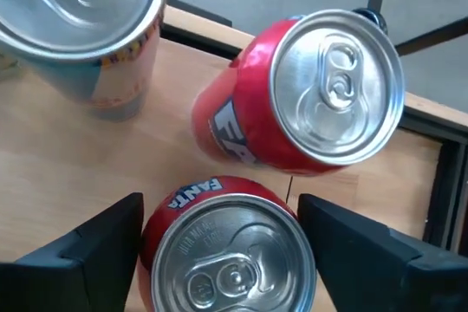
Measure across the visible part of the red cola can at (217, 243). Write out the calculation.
Real size ≈ 5.5 cm
Opposite edges: (142, 243), (308, 243)
Size in the image = 308 - 142 = 166 px
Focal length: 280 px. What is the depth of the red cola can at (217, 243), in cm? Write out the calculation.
Distance from the camera = focal length * real size / size in the image = 280 * 5.5 / 166 = 9.3 cm
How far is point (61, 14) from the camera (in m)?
0.071
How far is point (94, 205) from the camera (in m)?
0.200
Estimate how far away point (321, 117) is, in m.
0.101
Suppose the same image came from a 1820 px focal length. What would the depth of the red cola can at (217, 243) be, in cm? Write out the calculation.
Distance from the camera = focal length * real size / size in the image = 1820 * 5.5 / 166 = 60.3 cm
